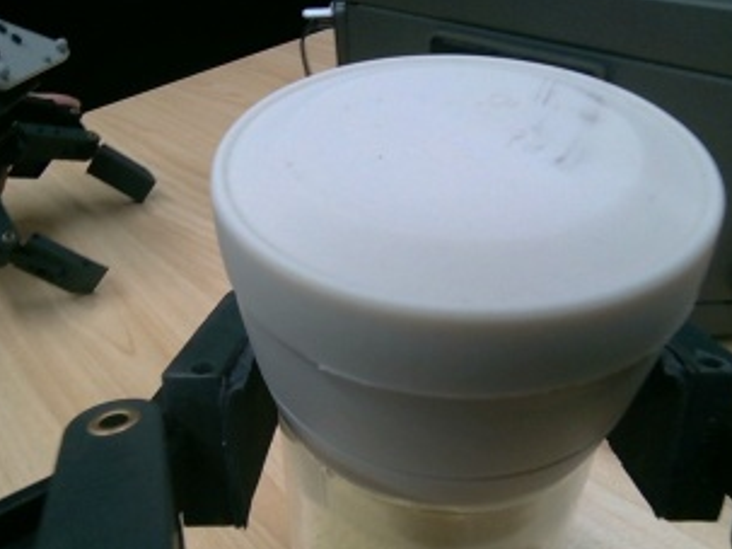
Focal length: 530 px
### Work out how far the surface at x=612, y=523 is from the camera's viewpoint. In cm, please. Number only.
15.3

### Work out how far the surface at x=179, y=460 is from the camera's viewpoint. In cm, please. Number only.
7.3

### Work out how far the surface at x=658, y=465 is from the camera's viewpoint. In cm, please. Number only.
7.5

